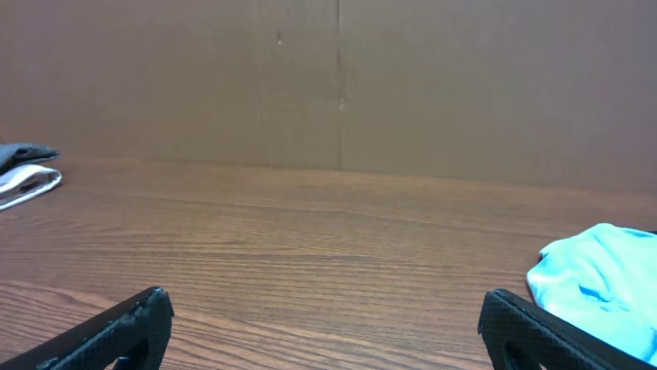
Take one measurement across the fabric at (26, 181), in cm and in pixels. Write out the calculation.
Real size ≈ 5.5 cm
Edges: (20, 165), (32, 197)
Apparent size = √((32 − 20)² + (197 − 165)²) = 34 px
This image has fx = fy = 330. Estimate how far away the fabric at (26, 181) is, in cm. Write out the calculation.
Depth = focal length × real size / apparent size = 330 × 5.5 / 34 = 53.4 cm
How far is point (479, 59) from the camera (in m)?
0.50
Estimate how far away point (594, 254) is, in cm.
36.1
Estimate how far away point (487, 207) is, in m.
0.51
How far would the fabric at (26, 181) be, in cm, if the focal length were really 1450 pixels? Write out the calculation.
Depth = focal length × real size / apparent size = 1450 × 5.5 / 34 = 234.6 cm
